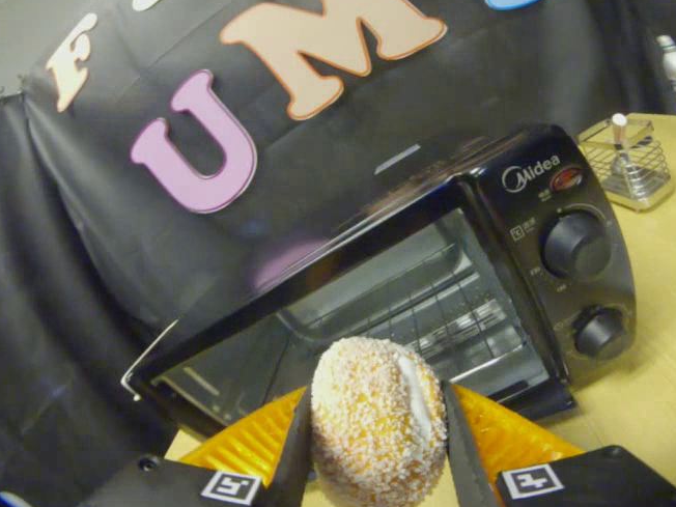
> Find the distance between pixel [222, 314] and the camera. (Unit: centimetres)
Its depth is about 18.2 cm.
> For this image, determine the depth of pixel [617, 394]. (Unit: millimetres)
Somewhere near 160 mm.
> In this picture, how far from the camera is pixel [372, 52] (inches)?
Around 20.5 in.
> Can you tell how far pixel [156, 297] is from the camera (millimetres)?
876 mm, roughly.
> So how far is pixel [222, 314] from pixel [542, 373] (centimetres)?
Around 21.3 cm.
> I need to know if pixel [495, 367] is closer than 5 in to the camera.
no
